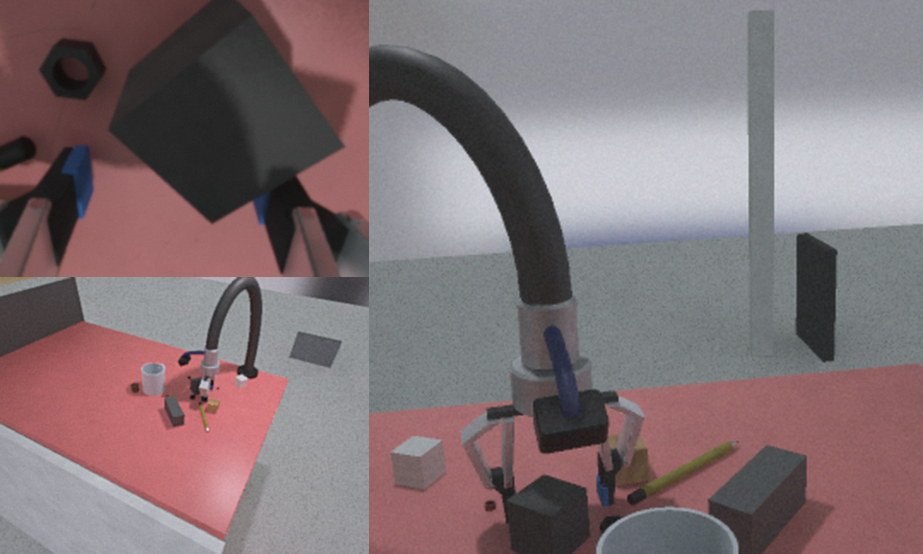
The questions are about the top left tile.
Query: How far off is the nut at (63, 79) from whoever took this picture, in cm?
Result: About 11.9 centimeters.
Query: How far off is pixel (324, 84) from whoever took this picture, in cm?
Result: About 12.8 centimeters.
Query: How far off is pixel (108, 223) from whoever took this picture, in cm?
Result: About 16.6 centimeters.
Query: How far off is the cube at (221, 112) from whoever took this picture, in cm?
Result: About 8.2 centimeters.
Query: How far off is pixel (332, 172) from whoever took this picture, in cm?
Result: About 15.2 centimeters.
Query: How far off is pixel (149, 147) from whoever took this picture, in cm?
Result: About 8.7 centimeters.
